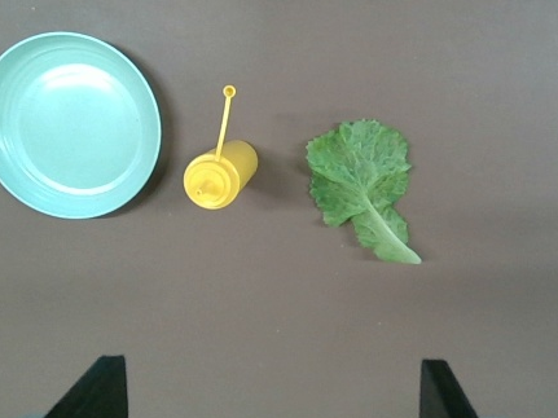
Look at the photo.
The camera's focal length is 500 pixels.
If the yellow squeeze bottle seen at (218, 174) and the green lettuce leaf were accidentally swapped, on which side of the yellow squeeze bottle seen at (218, 174) would the green lettuce leaf then be, right or left?
Answer: Left
Would nudging the green lettuce leaf a little to the left in the camera's view make the gap between the green lettuce leaf and the gripper larger or smaller?
Answer: Smaller
